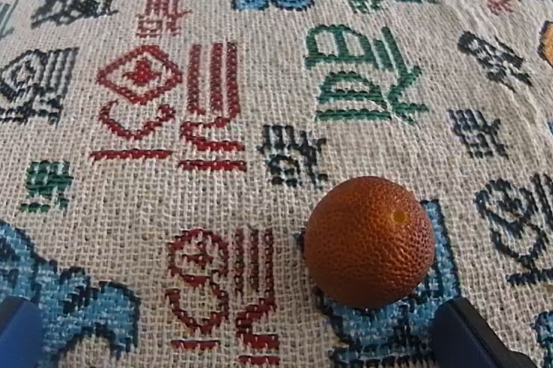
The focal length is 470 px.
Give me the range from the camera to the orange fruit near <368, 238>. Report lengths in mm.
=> approx. 97 millimetres
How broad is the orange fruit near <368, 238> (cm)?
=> approx. 3.1 centimetres
